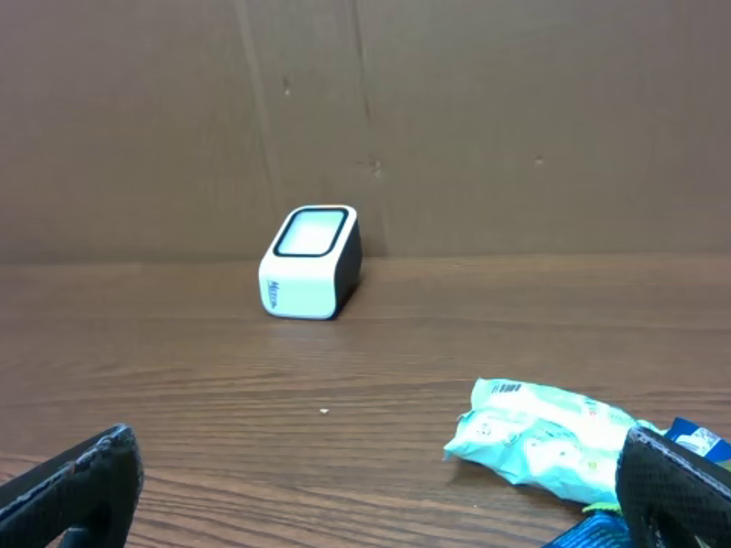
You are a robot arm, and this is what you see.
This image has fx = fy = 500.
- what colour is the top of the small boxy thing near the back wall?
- Its top is white with a dark outline around a pale panel.
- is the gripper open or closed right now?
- The gripper is open, with its two fingers wide apart.
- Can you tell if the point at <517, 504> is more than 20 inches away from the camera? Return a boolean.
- false
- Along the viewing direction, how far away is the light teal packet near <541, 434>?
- 11.9 inches
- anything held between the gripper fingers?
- No, nothing is gripped between the fingers, though the right one overlaps some packets in view.
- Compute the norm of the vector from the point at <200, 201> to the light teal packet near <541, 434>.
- 22.7 inches
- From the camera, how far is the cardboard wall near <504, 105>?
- 21.7 inches
